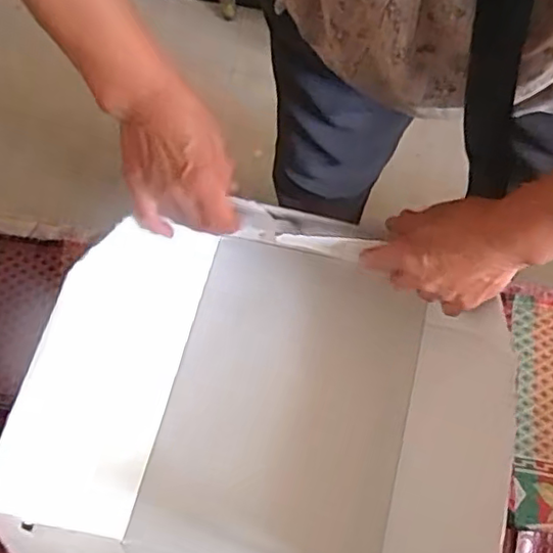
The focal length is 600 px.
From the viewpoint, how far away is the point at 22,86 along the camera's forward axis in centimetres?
138.9

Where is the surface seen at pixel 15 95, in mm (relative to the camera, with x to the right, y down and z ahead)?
(-546, -369, 1384)

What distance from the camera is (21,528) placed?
17.26 inches

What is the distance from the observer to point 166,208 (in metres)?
0.513

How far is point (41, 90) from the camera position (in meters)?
1.393

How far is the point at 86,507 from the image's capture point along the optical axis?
0.477 m

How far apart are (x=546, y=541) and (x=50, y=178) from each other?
3.884ft

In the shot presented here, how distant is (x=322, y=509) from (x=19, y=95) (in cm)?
120.4

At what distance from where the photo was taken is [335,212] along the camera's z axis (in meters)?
0.927

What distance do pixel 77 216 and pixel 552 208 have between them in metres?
1.110

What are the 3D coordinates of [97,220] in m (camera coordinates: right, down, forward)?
(-0.372, -0.108, 1.320)

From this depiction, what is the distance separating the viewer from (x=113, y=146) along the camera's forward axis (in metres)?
1.381

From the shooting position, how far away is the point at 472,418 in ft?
1.527

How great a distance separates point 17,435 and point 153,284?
0.174 meters

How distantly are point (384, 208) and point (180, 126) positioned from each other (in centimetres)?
88.1

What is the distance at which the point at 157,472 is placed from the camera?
51.6 cm

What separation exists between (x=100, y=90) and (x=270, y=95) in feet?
3.385

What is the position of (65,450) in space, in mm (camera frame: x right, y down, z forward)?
(-171, 144, 485)
